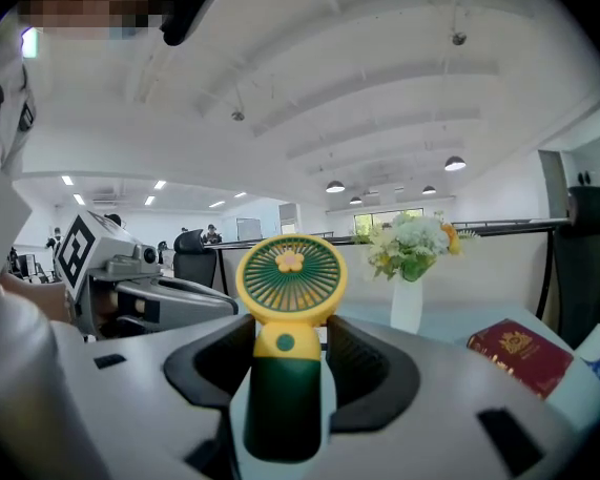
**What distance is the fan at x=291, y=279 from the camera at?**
about 10.8 centimeters

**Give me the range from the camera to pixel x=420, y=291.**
about 31.0 centimeters

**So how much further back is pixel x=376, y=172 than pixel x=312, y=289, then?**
about 533.5 centimeters

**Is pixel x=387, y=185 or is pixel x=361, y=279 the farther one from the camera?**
pixel x=387, y=185

